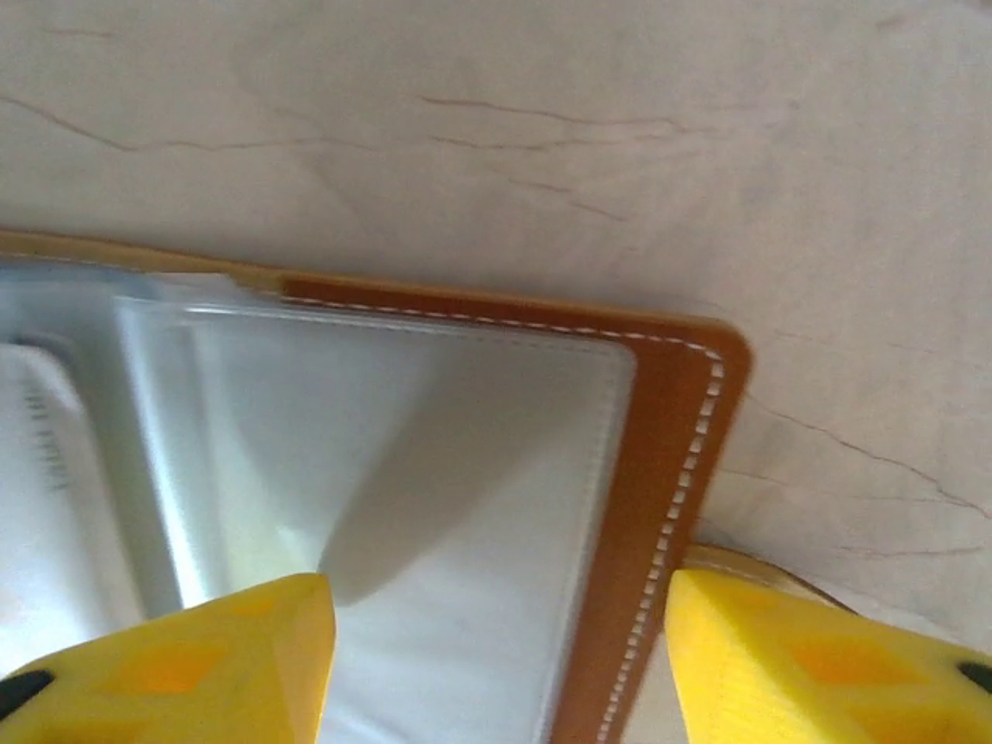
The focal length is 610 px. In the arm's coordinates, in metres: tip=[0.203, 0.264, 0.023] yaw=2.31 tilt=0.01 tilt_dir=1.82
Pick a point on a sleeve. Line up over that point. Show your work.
Sleeve: at (434, 465)
Where the gripper would land: (497, 559)
Gap right in the picture ≈ -0.009 m
Gap up in the picture ≈ 0.019 m
Picture right, in the arm's axes = (cos(yaw), sin(yaw)) = (cos(2.31), sin(2.31)) = (-0.674, 0.739)
Picture up, in the arm's axes = (-sin(yaw), cos(yaw)) = (-0.739, -0.674)
Move = gap right · picture right + gap up · picture up = -0.009 · (-0.674, 0.739) + 0.019 · (-0.739, -0.674) = (-0.008, -0.019) m
Goal = tip + move = (0.203, 0.264) + (-0.008, -0.019) = (0.195, 0.245) m
Distance to move = √((-0.008)² + (-0.019)²) = 0.021 m
Lined up already (within 0.02 m)? 0.021 ≥ 0.02, so no
